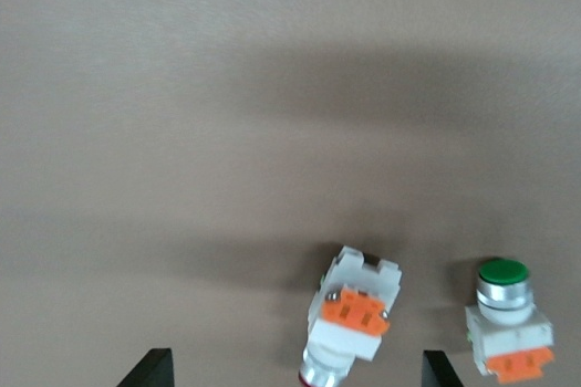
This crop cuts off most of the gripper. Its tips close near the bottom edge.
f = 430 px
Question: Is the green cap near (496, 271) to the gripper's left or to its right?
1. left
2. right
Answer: 2. right

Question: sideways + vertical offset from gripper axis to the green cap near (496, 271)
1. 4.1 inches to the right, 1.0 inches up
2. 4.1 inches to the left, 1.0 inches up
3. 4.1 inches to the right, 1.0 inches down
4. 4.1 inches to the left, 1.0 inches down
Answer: 1. 4.1 inches to the right, 1.0 inches up

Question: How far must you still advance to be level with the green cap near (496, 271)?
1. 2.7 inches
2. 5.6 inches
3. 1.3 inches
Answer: 1. 2.7 inches

